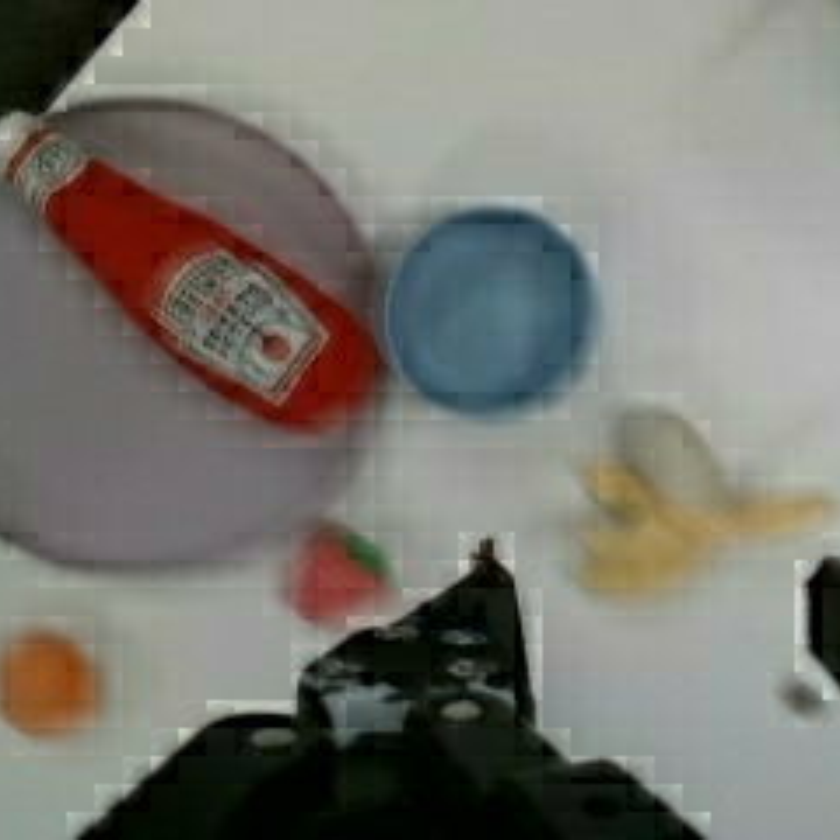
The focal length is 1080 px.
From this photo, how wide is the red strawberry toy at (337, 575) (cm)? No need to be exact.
About 5 cm.

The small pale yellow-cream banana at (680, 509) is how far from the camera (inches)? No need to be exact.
About 22 in.

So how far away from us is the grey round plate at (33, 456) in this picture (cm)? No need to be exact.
About 57 cm.

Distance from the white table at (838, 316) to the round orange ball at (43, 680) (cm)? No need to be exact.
About 45 cm.

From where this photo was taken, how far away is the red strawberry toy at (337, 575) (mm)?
About 550 mm.

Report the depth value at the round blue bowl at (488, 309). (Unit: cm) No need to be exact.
About 56 cm.

